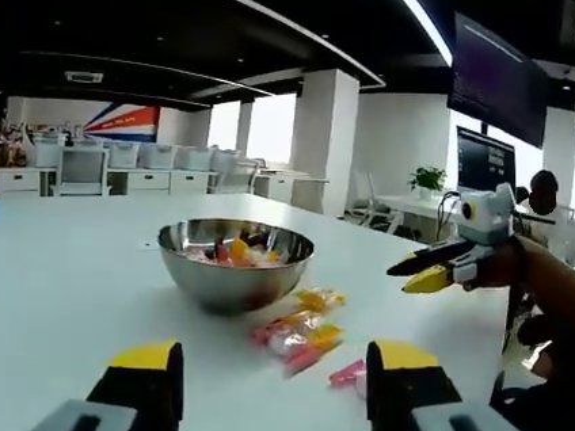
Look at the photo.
Answer: to be horizontally centred in the photo, the monitor moves left.
To reach the monitor, the steel bowl at pixel (235,285) would have to move horizontally in the image, toward the right.
toward the monitor, the camera-relative depth direction for the steel bowl at pixel (235,285): farther
